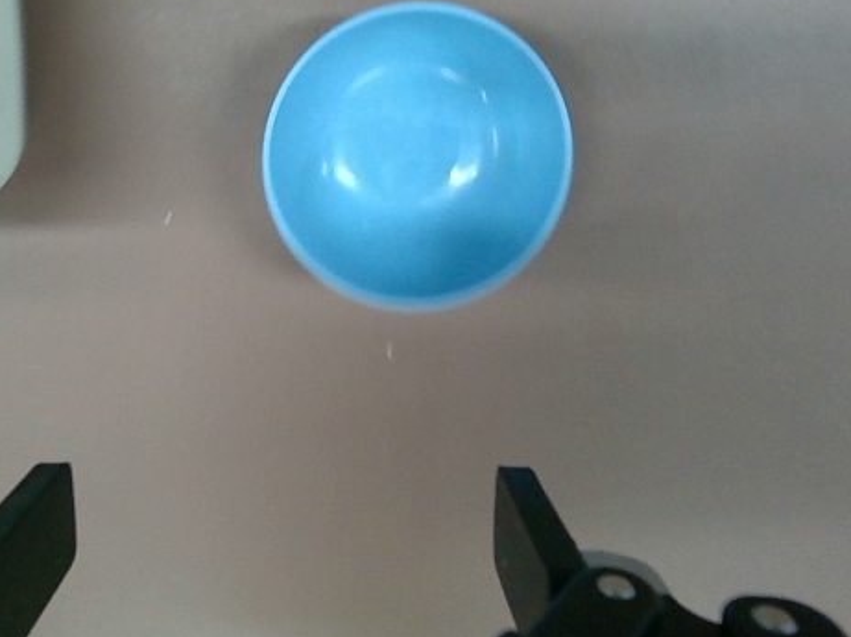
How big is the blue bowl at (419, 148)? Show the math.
True size ≈ 13.6 cm
Opposite edges: (263, 156), (571, 156)
Size in pixels = 571 − 263 = 308 px
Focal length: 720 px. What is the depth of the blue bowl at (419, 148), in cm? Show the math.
Distance = focal length × true size / size in pixels = 720 × 13.6 / 308 = 31.8 cm
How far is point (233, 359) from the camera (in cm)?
39.9
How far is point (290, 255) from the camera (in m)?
0.383
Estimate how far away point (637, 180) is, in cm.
36.9
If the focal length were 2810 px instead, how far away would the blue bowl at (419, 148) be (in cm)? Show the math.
Distance = focal length × true size / size in pixels = 2810 × 13.6 / 308 = 124.1 cm
